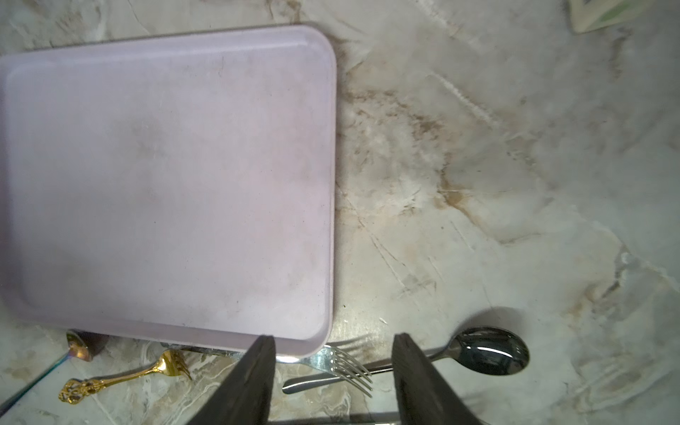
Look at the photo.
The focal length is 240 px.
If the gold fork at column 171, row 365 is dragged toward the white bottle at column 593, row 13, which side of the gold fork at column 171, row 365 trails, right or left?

left

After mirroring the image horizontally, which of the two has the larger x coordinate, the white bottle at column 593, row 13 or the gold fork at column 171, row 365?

the gold fork

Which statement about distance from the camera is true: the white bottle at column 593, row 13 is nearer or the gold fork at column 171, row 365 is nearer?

the white bottle is nearer

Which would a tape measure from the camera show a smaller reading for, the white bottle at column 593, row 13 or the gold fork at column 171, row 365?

the white bottle

